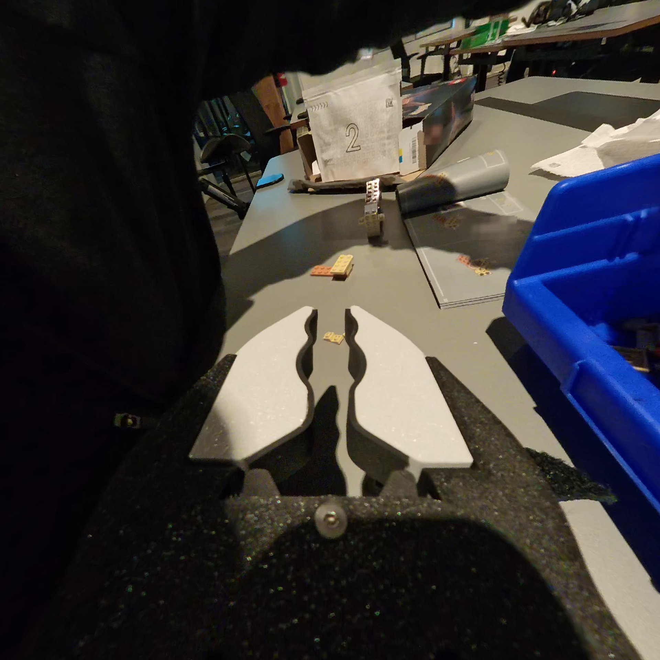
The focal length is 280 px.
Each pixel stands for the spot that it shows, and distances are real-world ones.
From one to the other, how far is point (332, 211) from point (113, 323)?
1.157 feet

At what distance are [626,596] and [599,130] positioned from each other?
47.1 cm

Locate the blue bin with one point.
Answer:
(589, 321)

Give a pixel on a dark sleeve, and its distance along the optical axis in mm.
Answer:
[107, 178], 173 mm

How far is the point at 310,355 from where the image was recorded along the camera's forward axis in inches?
4.17

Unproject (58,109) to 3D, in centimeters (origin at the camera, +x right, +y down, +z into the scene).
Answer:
(-14.2, -11.5, 14.5)

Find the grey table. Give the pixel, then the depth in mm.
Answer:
[440,333], 218 mm

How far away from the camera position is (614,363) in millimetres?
119

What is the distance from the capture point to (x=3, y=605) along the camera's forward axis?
0.412 ft

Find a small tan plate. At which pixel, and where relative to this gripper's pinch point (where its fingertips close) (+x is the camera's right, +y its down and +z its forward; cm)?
[333, 337], offset (0.4, 1.6, 9.7)

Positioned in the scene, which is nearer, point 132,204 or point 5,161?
point 5,161

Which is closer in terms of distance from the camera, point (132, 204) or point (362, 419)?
point (362, 419)

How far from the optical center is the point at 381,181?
1.443 feet

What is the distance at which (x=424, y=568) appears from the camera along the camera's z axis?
0.04m

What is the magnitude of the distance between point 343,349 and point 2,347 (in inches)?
7.49

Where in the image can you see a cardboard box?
[439, 118]

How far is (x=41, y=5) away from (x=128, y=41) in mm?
51

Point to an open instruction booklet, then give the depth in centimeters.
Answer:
(464,257), 27.1 centimeters

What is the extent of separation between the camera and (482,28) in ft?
9.14

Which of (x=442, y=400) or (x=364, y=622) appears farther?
(x=442, y=400)

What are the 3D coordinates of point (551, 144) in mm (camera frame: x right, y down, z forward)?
(331, -277, 414)

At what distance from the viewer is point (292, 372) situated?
0.09m

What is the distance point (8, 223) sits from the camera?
12.5 cm
